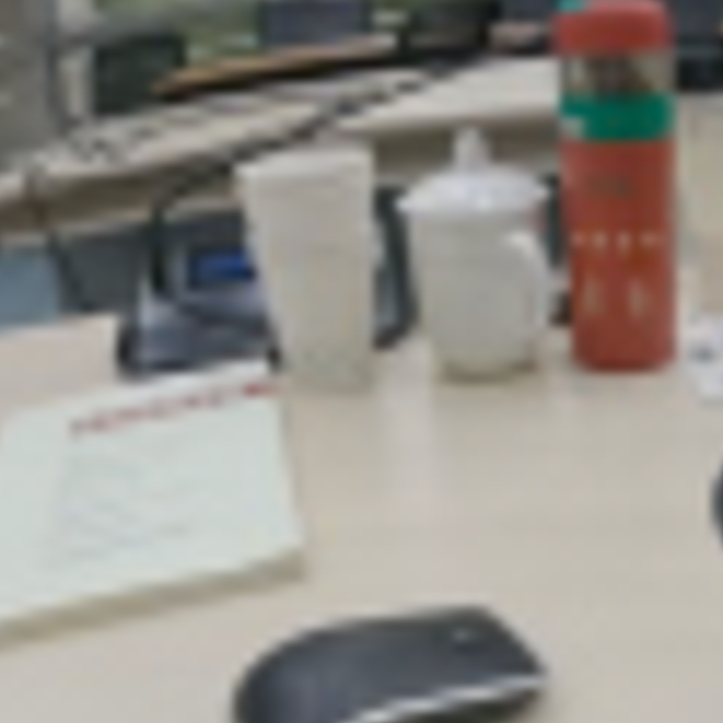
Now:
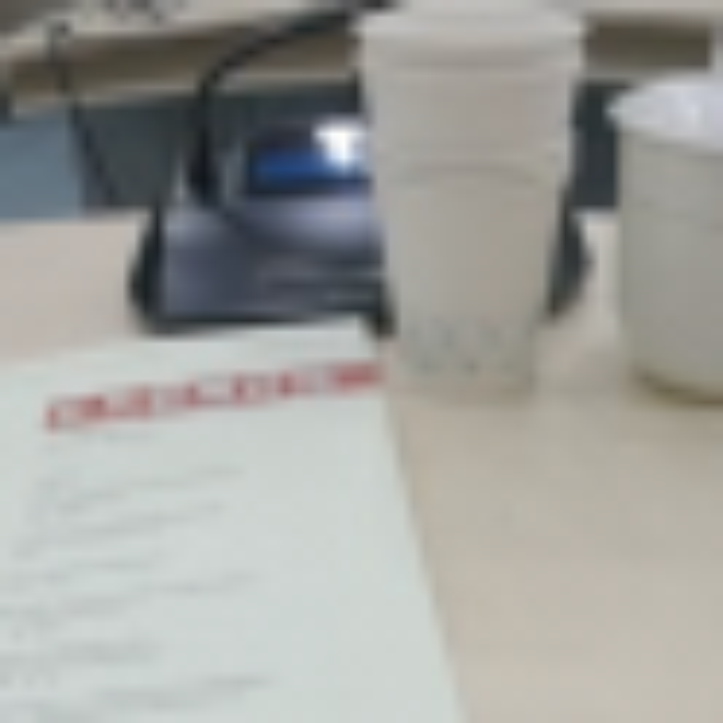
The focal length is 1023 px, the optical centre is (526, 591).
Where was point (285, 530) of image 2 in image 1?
[214, 463]
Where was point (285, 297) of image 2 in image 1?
[219, 349]
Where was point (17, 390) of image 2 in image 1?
[49, 417]
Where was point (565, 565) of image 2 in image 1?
[376, 467]
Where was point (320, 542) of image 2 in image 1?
[233, 466]
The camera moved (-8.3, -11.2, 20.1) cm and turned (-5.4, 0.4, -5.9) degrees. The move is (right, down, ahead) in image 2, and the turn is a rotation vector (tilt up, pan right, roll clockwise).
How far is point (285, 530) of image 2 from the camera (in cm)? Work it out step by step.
Same point in image 1: (214, 463)
Lens distortion: too large to triangulate
Estimated depth ≈ 30.3 cm
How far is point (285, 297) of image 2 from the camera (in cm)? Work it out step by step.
Same point in image 1: (219, 349)
Lens distortion: too large to triangulate
Estimated depth ≈ 42.2 cm
